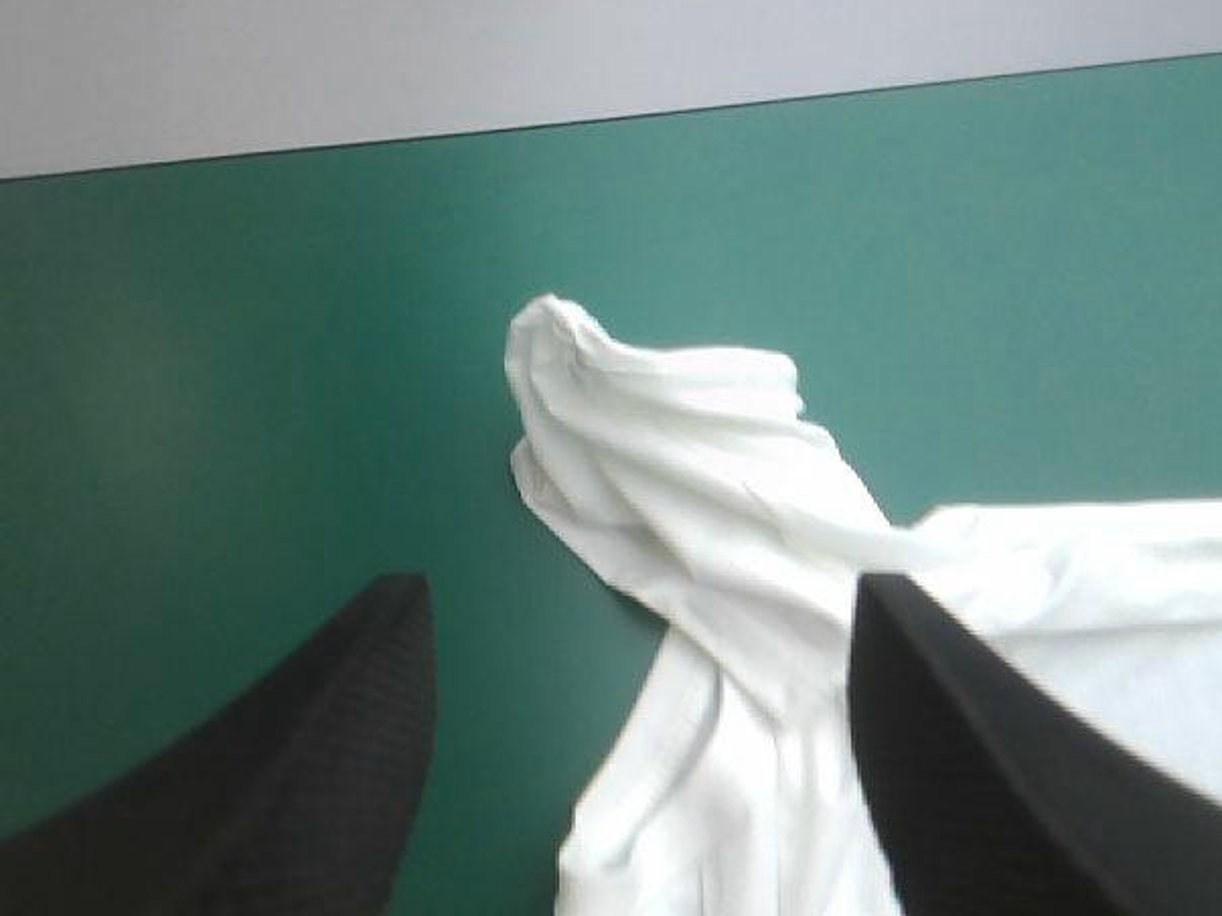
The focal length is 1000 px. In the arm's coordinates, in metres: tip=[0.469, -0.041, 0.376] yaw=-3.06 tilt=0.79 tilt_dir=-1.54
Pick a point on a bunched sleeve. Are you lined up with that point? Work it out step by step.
Bunched sleeve: pixel (667, 481)
Where the gripper would land if lowered vertically: (618, 780)
Gap right in the image ≈ 0.022 m
Gap up in the image ≈ 0.115 m
Image right, in the arm's axes = (cos(yaw), sin(yaw)) = (cos(-3.06), sin(-3.06)) = (-0.997, -0.082)
Image up, in the arm's axes = (-sin(yaw), cos(yaw)) = (0.082, -0.997)
Move = gap right × image right + gap up × image up = 0.022 × (-0.997, -0.082) + 0.115 × (0.082, -0.997) = (-0.013, -0.116) m
Goal = tip + move = (0.469, -0.041) + (-0.013, -0.116) = (0.456, -0.157) m
Distance to move = √((-0.013)² + (-0.116)²) = 0.117 m
Lined up (within 0.02 m)? 0.117 ≥ 0.02, so no
